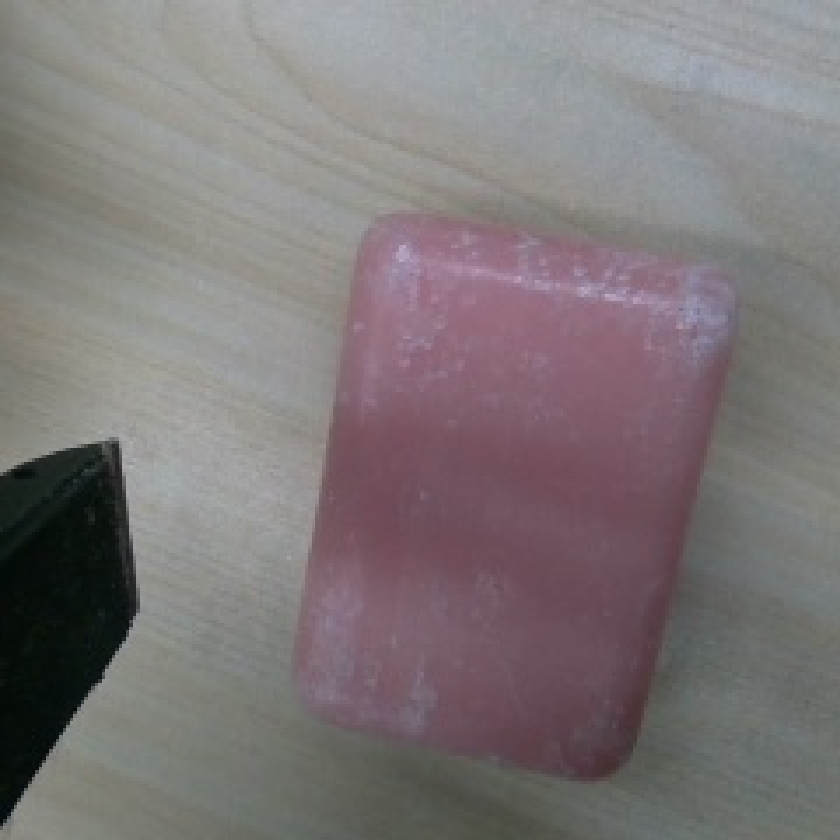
<question>I'd like to know the width of the pink soap bar @ x=516, y=502.</question>
<answer>Close to 0.050 metres.</answer>
<question>I'd like the real length of the pink soap bar @ x=516, y=502, please.</question>
<answer>That's around 0.073 metres.</answer>
